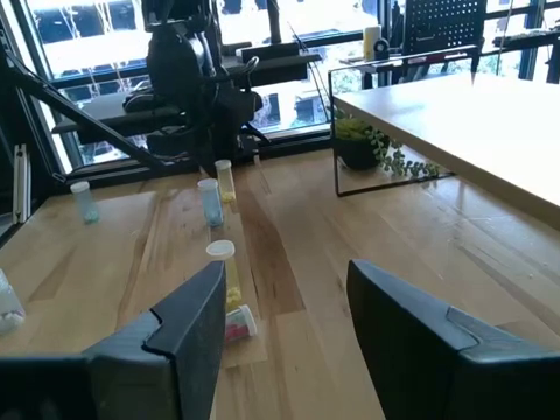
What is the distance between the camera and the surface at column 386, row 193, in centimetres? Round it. around 56cm
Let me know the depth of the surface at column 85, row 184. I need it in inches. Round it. around 23in
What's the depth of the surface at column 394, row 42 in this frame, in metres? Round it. around 2.45m
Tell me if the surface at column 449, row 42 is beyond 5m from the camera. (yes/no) no
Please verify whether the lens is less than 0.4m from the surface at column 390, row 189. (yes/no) no
